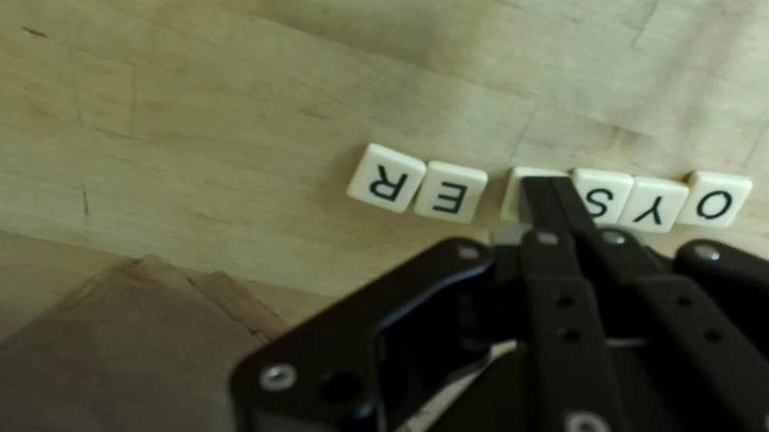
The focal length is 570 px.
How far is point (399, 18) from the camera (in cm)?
14.3
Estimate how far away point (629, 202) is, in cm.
17.7
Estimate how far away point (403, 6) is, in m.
0.142
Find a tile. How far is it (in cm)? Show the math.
Pixel: (387, 176)
Opposite edges: (357, 168), (416, 190)
Span in the image = √((416 - 357)² + (190 - 168)²) = 63 px
Physical span ≈ 1.9 cm
Depth = focal length × physical span / span in the image = 570 × 1.9 / 63 = 17.2 cm
